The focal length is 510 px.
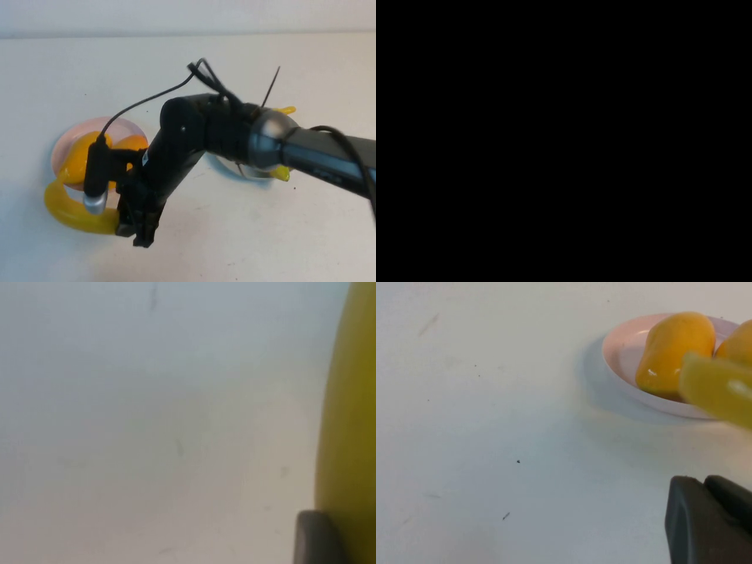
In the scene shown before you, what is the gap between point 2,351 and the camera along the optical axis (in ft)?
0.750

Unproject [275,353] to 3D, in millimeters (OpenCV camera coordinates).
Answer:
(38, -30, 222)

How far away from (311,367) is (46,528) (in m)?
0.132

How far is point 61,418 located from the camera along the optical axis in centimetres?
22.3

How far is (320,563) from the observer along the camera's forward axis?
8.8cm

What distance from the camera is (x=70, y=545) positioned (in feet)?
0.701

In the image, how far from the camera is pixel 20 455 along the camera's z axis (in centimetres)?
22.2

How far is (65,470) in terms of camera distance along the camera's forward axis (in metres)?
0.220

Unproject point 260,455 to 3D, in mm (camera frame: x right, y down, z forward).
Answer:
(31, 14, 215)

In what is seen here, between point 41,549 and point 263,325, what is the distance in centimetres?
13.4

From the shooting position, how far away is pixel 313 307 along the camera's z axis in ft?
0.734

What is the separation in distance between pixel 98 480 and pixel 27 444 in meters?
0.034

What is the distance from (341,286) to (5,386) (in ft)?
0.495

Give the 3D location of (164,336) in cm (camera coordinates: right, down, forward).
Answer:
(-1.0, -3.7, 22.6)

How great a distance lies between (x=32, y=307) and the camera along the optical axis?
231 millimetres

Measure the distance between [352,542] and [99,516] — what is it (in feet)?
0.426

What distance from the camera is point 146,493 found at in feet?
0.711

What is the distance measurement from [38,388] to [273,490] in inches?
4.31
